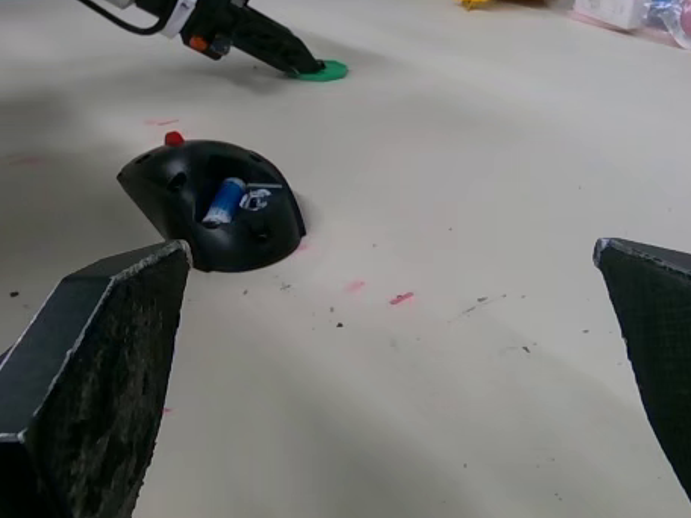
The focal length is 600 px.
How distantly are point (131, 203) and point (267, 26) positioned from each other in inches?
7.96

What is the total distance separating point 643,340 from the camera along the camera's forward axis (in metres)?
0.091

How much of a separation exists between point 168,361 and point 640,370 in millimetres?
73

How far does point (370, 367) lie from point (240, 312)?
5.5 centimetres

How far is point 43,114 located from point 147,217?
174 millimetres

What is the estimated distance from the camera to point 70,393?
0.062m

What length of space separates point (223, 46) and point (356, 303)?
0.903 ft

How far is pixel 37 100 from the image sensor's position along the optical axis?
405 mm

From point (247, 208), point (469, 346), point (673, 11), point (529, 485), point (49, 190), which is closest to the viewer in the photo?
point (529, 485)

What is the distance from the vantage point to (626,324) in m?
0.096

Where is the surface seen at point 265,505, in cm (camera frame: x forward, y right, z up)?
(15.6, -2.1, -6.3)

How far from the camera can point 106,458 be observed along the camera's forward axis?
0.069 meters

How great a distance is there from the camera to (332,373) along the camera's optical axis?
19.6cm

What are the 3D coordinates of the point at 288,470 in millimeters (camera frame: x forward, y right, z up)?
(165, -16, -58)

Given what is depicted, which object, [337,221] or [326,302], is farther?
[337,221]

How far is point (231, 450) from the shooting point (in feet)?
0.558

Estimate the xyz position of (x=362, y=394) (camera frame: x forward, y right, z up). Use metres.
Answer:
(0.188, 0.005, -0.042)

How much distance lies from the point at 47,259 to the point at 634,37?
604 millimetres

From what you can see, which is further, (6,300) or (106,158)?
(106,158)

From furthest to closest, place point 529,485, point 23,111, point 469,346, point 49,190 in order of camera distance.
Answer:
point 23,111 > point 49,190 > point 469,346 > point 529,485

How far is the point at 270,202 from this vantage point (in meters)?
0.259

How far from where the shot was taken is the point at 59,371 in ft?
0.199

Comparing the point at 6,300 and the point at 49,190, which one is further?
the point at 49,190
